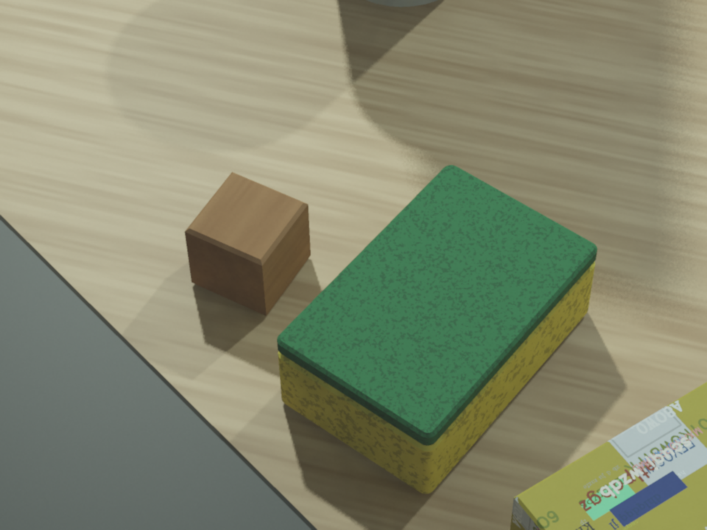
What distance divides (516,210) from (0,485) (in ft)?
0.57

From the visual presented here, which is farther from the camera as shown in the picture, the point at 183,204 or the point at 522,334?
the point at 183,204

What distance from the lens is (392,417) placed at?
496mm

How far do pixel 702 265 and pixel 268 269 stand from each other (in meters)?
0.14

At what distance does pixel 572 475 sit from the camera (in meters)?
0.48

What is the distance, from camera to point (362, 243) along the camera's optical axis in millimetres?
576

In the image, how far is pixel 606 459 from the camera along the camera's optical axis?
48.4cm

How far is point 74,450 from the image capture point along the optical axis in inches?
20.23

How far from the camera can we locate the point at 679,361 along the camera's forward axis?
21.47 inches

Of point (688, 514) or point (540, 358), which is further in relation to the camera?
point (540, 358)

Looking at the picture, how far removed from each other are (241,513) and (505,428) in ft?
0.28

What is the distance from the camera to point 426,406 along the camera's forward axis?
49.7 centimetres

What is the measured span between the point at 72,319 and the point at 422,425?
12.0 centimetres

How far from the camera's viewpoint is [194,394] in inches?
21.26

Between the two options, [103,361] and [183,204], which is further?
[183,204]

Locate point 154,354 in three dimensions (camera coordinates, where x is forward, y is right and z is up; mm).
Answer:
(549, -62, -28)

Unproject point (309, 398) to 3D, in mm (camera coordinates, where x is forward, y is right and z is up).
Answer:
(522, -13, -39)
